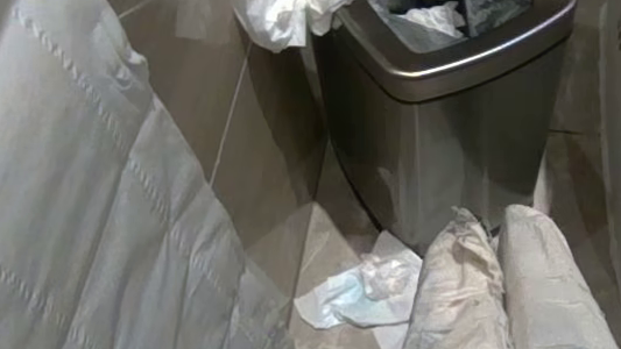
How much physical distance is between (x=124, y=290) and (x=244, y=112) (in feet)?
1.364

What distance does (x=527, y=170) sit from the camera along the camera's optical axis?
740 millimetres

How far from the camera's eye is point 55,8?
0.199m

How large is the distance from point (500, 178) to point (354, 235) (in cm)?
19.8

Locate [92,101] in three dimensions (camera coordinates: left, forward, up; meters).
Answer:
(0.056, 0.212, 0.018)

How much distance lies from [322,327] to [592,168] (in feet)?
1.219

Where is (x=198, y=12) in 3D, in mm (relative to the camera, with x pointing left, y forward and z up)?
(72, 538, 105)

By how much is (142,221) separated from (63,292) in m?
0.048

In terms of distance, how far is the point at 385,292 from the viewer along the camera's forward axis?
800 mm

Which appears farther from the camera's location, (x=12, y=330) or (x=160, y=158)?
(x=160, y=158)

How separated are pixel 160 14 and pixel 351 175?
36.1 cm

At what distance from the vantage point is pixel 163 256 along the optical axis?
0.855 feet

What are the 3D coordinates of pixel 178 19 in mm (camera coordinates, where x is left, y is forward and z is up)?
(80, 506, 94)

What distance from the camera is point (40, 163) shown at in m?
0.189

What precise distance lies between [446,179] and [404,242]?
0.124m

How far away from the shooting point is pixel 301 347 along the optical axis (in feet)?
2.591

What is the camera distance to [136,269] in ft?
0.793

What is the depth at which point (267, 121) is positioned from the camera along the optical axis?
706 millimetres

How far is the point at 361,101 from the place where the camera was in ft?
2.130
